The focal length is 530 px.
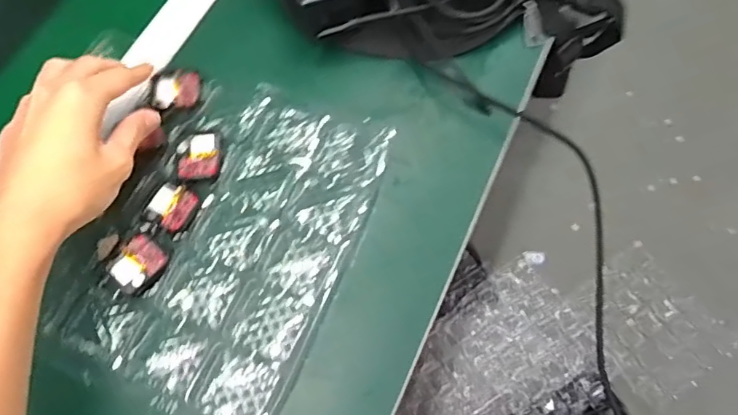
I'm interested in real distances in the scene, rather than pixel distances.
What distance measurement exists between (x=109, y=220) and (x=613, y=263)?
1037 millimetres

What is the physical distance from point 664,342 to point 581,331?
168 millimetres

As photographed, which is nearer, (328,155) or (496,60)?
(328,155)

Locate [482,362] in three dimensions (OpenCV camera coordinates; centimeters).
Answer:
(21.3, 29.6, 103.0)

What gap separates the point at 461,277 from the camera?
3.676 feet

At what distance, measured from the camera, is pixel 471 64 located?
484 mm

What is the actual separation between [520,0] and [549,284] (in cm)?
74.5

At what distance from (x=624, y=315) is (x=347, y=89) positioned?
895mm

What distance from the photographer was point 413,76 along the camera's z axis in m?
0.474

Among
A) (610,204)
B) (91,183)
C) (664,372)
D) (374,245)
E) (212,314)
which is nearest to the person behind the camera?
(91,183)

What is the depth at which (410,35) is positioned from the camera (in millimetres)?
472

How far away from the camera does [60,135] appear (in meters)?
0.322

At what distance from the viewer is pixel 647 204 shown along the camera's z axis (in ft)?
4.189

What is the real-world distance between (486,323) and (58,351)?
852 mm

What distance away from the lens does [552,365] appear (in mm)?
1045

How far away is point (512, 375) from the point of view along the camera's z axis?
1.028m

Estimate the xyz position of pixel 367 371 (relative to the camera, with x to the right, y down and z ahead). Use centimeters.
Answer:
(-0.1, 11.6, 37.5)

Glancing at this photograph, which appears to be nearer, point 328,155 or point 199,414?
point 199,414

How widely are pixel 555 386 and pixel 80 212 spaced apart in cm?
94.5

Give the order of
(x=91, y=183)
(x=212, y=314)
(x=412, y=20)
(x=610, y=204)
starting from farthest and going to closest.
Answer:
(x=610, y=204) → (x=412, y=20) → (x=212, y=314) → (x=91, y=183)

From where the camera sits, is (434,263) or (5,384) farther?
(434,263)

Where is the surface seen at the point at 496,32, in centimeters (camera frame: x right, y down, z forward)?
(11.4, -15.7, 49.8)

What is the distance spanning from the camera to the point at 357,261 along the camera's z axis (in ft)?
1.332
